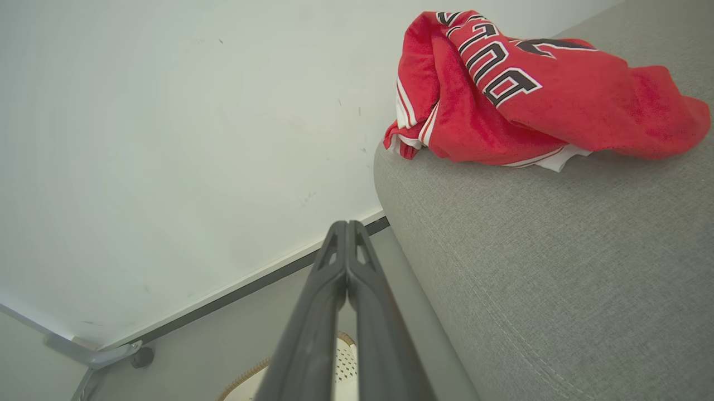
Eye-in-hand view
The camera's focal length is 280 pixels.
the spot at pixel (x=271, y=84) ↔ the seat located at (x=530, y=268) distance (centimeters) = 56.3
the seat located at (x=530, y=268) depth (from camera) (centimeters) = 20.4
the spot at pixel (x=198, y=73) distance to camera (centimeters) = 51.8
